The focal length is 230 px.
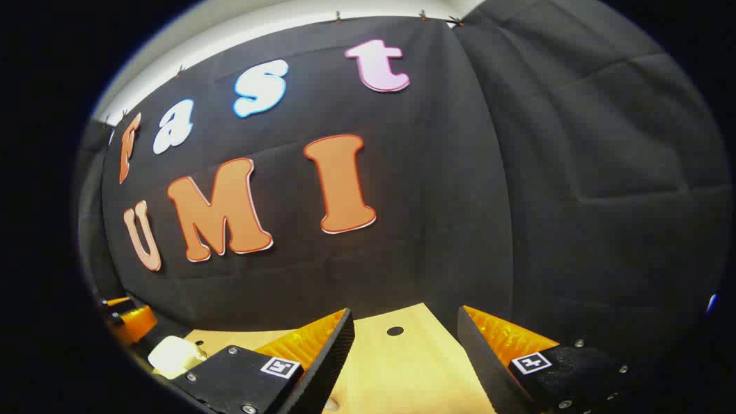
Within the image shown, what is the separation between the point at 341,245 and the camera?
65.1 cm

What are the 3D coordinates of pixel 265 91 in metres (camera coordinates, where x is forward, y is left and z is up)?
(0.555, 0.331, 0.402)

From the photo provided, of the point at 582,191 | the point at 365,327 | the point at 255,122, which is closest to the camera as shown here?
the point at 582,191

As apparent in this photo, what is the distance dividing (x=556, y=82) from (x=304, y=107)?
2.371 ft

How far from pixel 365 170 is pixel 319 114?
23.5cm

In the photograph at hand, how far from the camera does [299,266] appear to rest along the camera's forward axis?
634mm

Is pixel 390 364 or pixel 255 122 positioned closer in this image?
pixel 390 364

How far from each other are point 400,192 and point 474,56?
0.63 metres

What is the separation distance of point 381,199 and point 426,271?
32.5 centimetres

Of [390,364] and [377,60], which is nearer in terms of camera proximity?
[390,364]

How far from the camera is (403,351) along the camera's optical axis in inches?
18.42

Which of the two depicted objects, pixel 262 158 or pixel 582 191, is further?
pixel 262 158

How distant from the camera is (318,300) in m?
0.66

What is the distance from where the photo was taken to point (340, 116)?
0.61 meters

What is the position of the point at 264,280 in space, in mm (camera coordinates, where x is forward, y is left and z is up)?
(620, 335, -255)

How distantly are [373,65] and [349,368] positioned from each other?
39.88 inches

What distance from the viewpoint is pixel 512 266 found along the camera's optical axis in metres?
0.55

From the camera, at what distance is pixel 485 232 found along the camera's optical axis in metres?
0.58

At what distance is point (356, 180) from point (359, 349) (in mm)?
554

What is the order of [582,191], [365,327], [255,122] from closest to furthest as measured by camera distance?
[582,191] < [255,122] < [365,327]

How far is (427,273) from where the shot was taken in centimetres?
71.8

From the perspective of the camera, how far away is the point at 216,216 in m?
0.56

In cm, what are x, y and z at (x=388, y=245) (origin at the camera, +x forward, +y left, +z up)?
(68.0, -6.1, -13.7)
